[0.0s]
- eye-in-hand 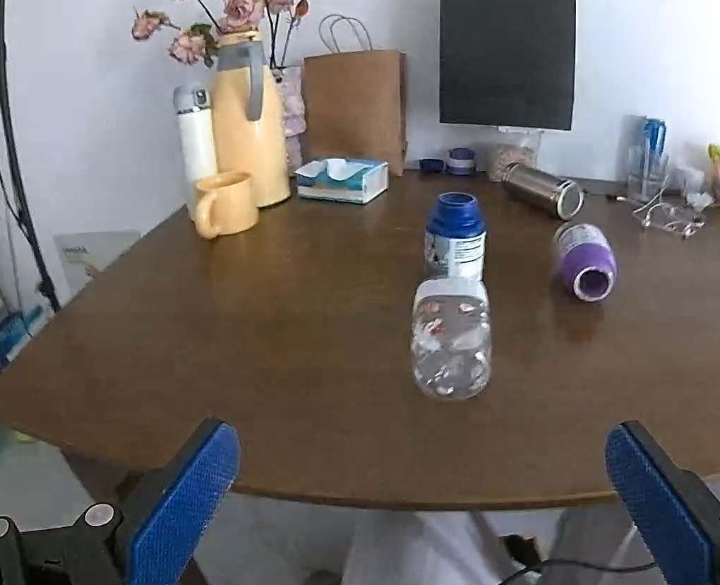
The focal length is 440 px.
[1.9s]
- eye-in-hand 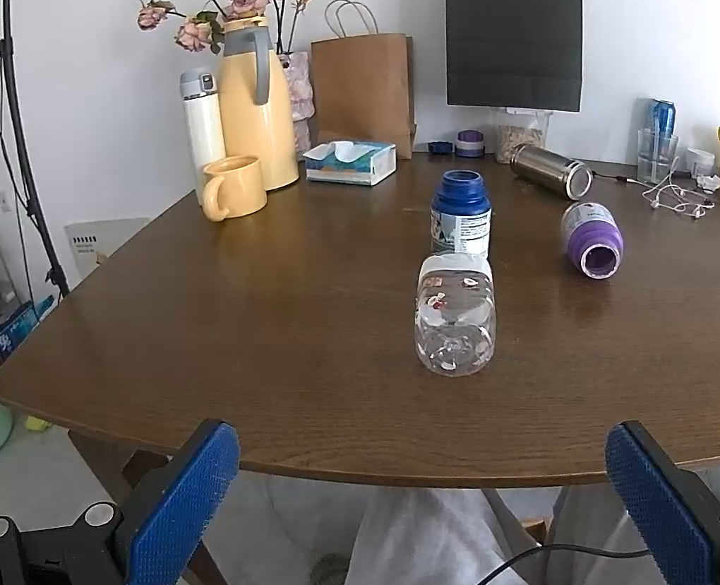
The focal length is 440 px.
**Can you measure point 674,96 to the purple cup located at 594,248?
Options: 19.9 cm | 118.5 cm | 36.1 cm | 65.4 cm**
65.4 cm

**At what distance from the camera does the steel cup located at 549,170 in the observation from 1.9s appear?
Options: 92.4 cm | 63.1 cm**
63.1 cm

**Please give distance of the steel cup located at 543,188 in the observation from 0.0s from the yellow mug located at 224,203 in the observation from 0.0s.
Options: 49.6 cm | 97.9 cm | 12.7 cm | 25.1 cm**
49.6 cm

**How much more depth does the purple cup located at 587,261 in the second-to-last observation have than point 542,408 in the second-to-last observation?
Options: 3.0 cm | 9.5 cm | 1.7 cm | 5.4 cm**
9.5 cm

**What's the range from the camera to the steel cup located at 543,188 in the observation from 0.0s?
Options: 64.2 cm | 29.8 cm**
64.2 cm

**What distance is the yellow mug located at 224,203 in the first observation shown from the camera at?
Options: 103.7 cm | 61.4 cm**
61.4 cm

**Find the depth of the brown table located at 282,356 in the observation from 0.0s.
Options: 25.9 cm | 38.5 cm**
38.5 cm

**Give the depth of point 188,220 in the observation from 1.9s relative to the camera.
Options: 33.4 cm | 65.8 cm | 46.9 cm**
65.8 cm

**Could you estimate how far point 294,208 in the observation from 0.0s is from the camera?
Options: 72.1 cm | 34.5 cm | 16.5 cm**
72.1 cm

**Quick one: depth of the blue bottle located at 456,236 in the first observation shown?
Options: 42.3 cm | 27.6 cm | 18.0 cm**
42.3 cm

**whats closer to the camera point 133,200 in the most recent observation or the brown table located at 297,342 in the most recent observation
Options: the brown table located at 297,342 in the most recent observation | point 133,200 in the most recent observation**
the brown table located at 297,342 in the most recent observation

